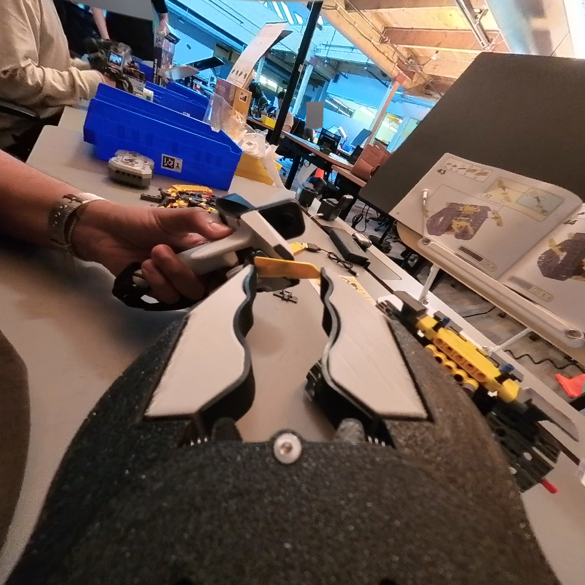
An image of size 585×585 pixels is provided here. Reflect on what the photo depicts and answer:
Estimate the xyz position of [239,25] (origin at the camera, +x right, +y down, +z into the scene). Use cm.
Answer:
(-103.0, -524.1, 481.1)

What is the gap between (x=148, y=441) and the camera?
0.056 meters

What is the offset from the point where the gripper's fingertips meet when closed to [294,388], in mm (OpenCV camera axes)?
(2, 111, 94)

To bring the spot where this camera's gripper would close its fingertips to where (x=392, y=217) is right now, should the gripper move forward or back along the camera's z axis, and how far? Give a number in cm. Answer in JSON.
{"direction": "forward", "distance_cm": 26.4}

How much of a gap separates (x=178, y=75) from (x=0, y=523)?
8.853ft

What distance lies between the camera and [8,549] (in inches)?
4.56

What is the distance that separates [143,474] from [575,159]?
1.638 feet

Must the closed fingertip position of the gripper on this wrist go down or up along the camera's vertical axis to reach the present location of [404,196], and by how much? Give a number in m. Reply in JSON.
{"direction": "up", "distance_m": 0.147}

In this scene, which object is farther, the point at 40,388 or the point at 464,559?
the point at 40,388

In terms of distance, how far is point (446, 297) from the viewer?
9.518ft

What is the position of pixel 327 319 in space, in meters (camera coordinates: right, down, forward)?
(0.015, 0.012, 0.105)

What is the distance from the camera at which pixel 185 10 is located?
176.95 inches

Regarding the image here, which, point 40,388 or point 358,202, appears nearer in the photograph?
point 40,388

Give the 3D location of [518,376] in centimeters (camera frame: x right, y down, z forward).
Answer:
(16.4, 6.1, 17.9)

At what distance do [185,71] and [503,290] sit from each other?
2592 mm

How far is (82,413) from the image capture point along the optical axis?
0.166 meters

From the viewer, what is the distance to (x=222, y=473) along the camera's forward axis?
4.8 cm

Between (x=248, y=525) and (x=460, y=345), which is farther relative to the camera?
(x=460, y=345)

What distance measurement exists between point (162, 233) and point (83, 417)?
14.7 centimetres

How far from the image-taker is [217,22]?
4681 mm

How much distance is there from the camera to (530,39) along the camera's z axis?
2.744 meters

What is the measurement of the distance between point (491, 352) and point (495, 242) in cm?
20.2

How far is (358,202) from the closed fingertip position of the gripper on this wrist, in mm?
5001

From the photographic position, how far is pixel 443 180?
0.386 m

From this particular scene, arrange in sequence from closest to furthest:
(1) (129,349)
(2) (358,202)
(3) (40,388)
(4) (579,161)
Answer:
(3) (40,388)
(1) (129,349)
(4) (579,161)
(2) (358,202)

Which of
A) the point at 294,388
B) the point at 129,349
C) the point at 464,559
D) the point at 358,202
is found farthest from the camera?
the point at 358,202

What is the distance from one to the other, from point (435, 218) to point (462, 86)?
23.7 cm
